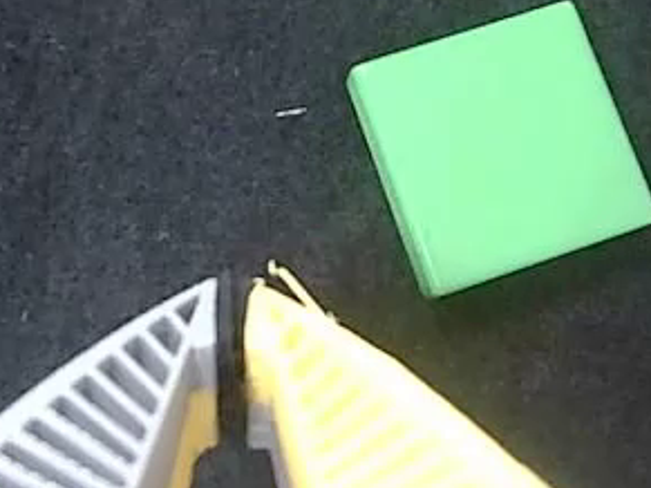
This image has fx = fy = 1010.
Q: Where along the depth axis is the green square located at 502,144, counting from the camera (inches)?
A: The camera is 5.7 in from the green square located at 502,144.
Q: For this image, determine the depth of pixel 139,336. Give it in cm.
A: It's roughly 11.6 cm from the lens.
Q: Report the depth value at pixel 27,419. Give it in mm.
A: Around 100 mm.
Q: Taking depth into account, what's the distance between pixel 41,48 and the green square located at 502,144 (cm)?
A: Just about 6.9 cm.
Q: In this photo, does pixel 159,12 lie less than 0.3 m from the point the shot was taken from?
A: Yes.
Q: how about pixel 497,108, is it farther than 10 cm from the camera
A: Yes.
